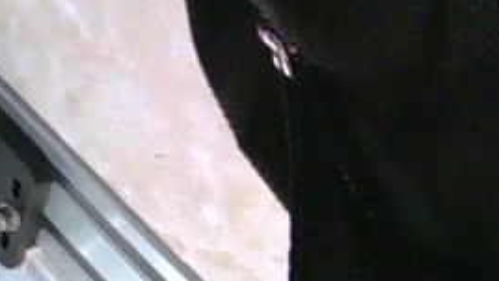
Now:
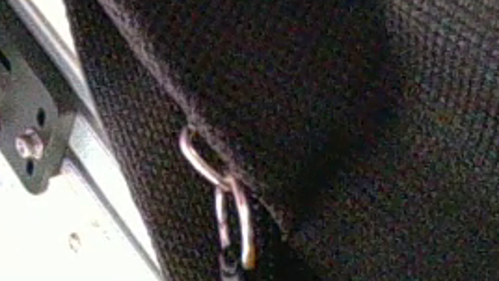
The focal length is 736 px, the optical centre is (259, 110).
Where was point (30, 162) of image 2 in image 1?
[6, 236]
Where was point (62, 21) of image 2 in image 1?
[33, 93]
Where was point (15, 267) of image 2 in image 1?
out of view
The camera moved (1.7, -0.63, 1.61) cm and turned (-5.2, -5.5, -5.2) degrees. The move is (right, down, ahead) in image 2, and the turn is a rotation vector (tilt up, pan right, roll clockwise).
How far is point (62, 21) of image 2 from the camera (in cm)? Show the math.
In image 1: (33, 93)
Lens distortion: small
Without the rotation = (33, 93) rotated by (5.2, 5.5, 5.2) degrees = (112, 10)
Shift in x = 112 - 62 = 50 px
Pixels from centre = 112 - 259 = -147 px
Depth = (focal length * move right - pixels from centre * move ahead) / shift = (736 * 1.7 - (-147) * 1.61) / 50 = (1251.2 - (-236.67)) / 50 = 1487.87 / 50 = 29.8 cm
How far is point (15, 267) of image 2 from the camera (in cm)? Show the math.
In image 1: out of view, so can't triangulate
Estimated depth: about 41.4 cm
